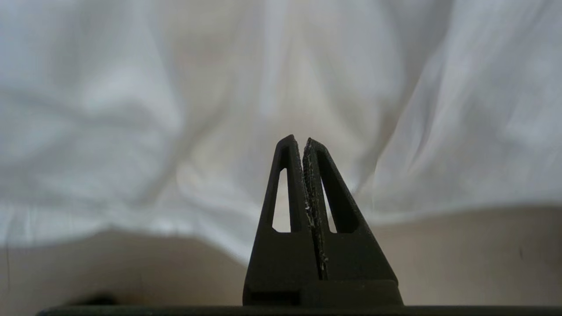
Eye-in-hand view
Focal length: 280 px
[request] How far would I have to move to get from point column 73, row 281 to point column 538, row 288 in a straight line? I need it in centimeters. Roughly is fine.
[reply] Around 101 cm
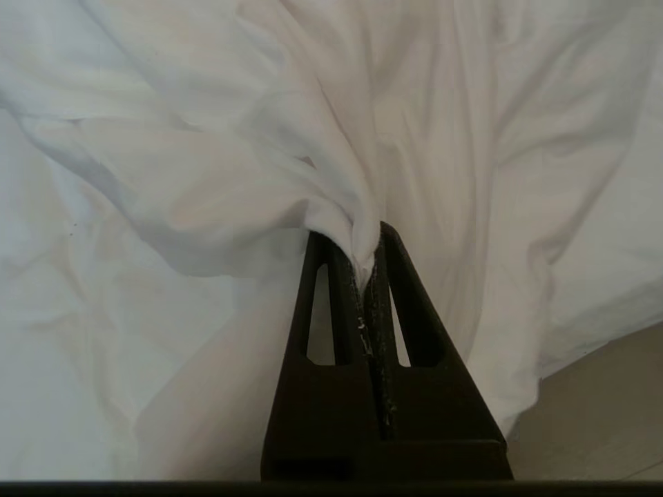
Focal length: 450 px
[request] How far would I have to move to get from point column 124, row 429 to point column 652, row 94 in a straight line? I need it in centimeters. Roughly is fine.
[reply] Around 45 cm
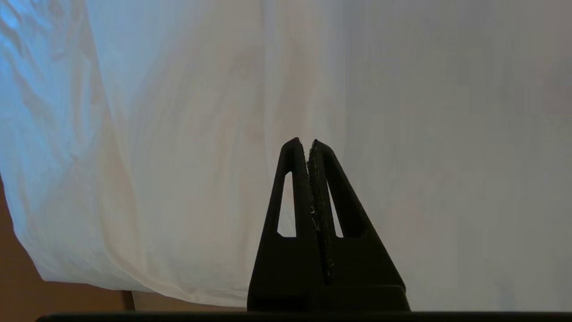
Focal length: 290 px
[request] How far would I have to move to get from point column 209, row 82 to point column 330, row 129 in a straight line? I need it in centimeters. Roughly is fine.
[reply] Around 14 cm
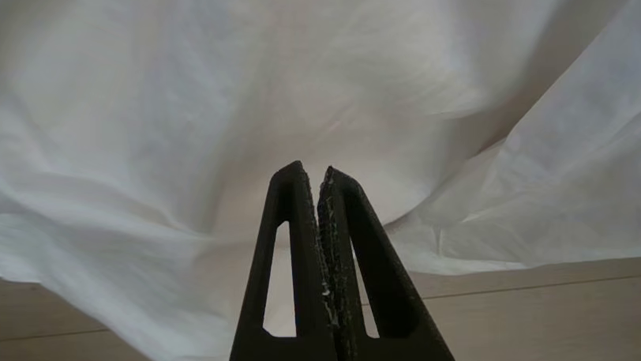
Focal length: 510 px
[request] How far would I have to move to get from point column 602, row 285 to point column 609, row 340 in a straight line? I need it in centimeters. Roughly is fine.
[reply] Around 7 cm
